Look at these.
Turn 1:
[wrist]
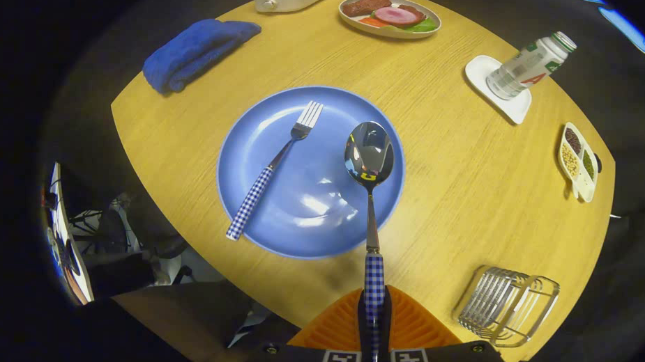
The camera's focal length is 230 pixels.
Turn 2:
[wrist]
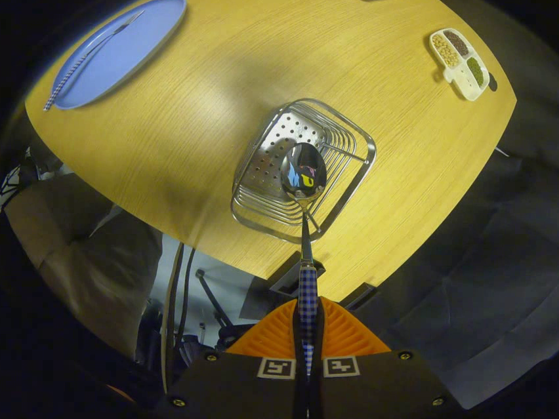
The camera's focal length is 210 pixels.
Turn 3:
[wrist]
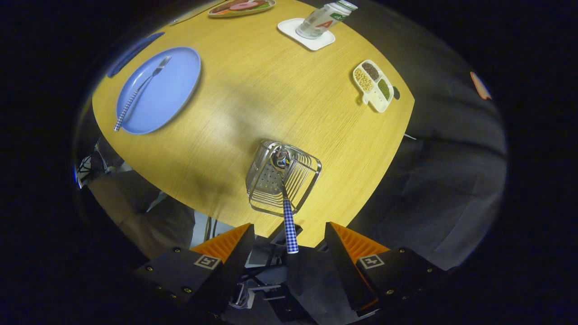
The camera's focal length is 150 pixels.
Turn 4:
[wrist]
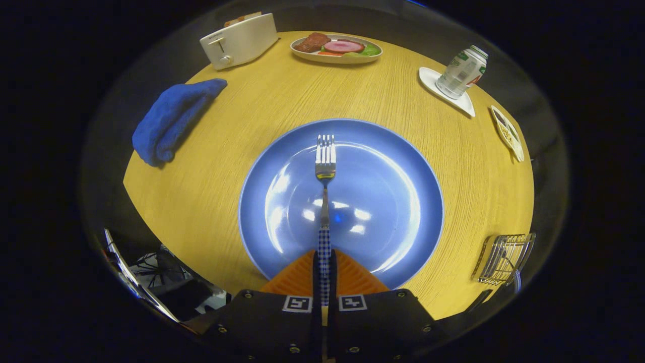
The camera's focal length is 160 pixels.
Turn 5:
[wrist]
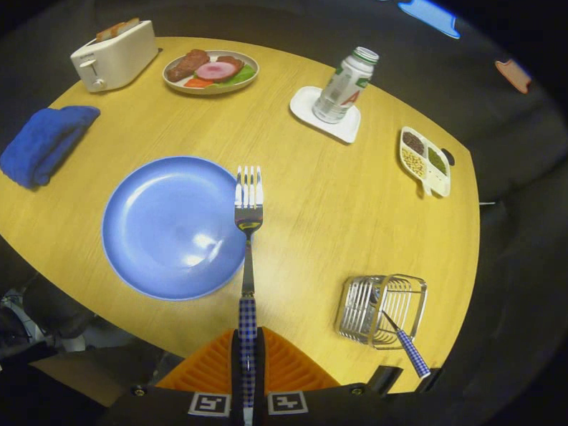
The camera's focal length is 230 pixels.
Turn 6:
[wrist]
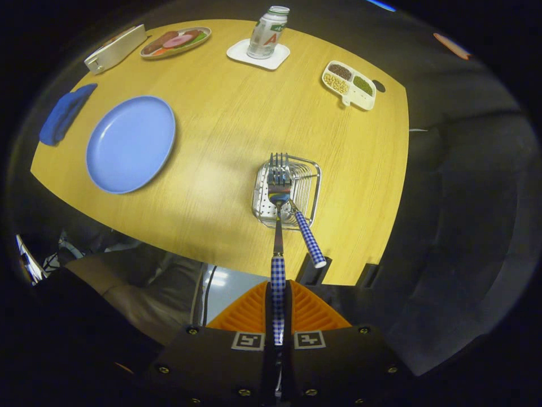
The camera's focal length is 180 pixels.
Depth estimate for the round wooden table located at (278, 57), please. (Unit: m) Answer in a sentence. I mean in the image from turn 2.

The depth of the round wooden table located at (278, 57) is 0.178 metres.

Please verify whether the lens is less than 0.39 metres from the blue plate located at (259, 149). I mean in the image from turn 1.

Yes

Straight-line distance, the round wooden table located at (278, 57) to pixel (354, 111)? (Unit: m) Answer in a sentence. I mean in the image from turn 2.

Measured in 3D, the distance from the round wooden table located at (278, 57) to pixel (354, 111) is 0.116 metres.

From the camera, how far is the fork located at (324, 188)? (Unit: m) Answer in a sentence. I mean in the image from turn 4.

The image puts the fork located at (324, 188) at a depth of 0.165 metres.

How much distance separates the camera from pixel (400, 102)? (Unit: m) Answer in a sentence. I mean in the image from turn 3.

Pixel (400, 102) has a depth from the camera of 0.379 metres.

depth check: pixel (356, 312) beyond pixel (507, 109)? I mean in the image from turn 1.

No

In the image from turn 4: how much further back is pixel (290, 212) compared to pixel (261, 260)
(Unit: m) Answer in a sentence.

Relative to pixel (261, 260), pixel (290, 212) is further back by 0.030 metres.

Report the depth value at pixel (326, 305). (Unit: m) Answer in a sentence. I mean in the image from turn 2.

Pixel (326, 305) appears at a camera distance of 0.117 metres.

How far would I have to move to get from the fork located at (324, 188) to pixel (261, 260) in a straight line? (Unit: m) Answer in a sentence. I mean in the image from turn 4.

The vector from the fork located at (324, 188) to pixel (261, 260) has a length of 0.101 metres.

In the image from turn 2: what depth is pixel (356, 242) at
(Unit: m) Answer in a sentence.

The camera's distance to pixel (356, 242) comes out to 0.291 metres.

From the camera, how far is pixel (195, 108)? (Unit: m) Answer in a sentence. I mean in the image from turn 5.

Relative to the camera, pixel (195, 108) sits at a depth of 0.376 metres.

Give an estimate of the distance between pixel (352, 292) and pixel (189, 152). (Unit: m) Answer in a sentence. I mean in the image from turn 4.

Measured point to point, pixel (352, 292) and pixel (189, 152) are 0.283 metres apart.

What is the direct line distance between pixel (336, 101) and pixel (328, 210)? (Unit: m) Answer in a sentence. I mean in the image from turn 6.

The distance separating pixel (336, 101) and pixel (328, 210) is roughly 0.299 metres.

